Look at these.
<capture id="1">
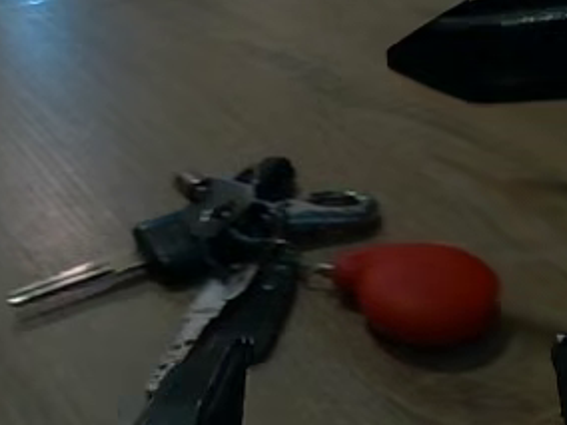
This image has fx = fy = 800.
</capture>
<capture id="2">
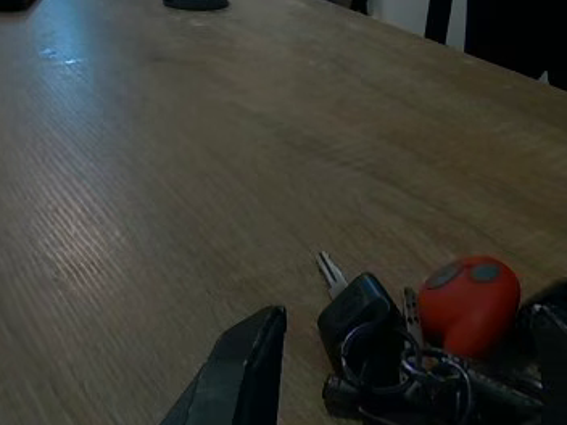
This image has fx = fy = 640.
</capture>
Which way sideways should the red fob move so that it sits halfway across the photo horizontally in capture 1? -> left
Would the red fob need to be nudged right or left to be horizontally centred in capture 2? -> left
